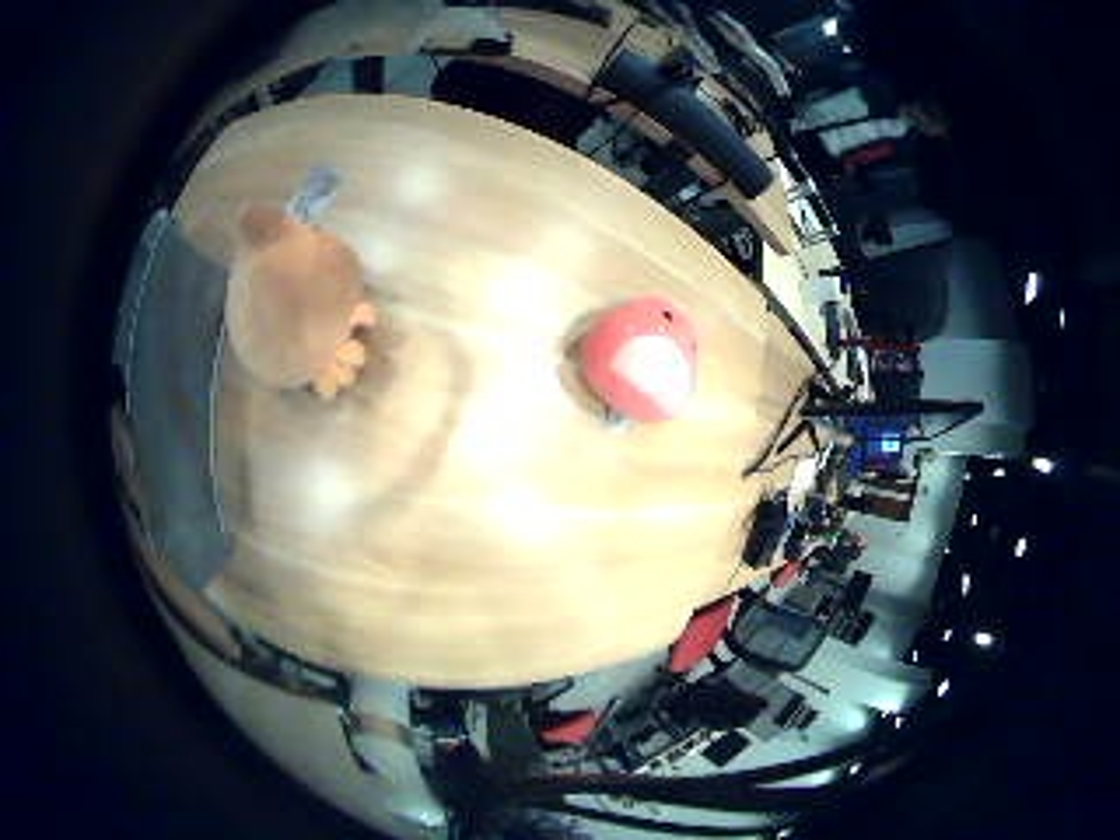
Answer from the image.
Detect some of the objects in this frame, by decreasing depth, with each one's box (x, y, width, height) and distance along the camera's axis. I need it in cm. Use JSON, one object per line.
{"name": "red chair", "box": [770, 560, 35, 28], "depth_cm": 133.2}
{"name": "red plush toy", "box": [581, 298, 115, 122], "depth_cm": 21.1}

